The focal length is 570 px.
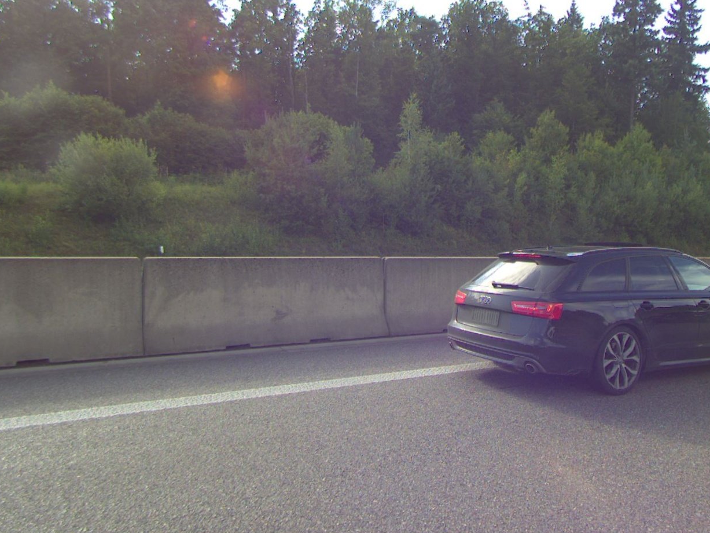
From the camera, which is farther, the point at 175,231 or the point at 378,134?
the point at 378,134

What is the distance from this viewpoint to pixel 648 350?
18.9ft

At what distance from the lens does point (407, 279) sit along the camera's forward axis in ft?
29.8

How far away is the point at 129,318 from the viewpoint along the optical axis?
7175 mm

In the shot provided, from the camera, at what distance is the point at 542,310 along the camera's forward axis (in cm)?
533

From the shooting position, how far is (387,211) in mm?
34439

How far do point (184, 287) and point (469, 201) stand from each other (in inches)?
1249

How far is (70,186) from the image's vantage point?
88.5 ft

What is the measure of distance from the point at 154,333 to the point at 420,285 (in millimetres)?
4104

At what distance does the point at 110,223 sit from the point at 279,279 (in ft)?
73.1

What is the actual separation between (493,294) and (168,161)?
35.8 meters

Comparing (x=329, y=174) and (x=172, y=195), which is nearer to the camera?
(x=172, y=195)

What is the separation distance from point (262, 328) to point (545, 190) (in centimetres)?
3706

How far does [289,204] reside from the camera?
31.0m

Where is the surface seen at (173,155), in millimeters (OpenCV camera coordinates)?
(-12073, -7100, 38215)

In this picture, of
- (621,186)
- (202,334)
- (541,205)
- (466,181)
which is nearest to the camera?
(202,334)

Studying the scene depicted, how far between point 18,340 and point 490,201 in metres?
34.2

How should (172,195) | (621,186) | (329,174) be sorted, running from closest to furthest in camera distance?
(172,195), (329,174), (621,186)

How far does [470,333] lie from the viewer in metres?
5.67

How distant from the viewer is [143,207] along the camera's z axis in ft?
96.5

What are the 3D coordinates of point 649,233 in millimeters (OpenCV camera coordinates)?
(23923, -2593, 45227)

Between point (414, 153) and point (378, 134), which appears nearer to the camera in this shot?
point (414, 153)

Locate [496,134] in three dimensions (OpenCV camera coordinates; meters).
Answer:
(12.69, -11.36, 50.22)
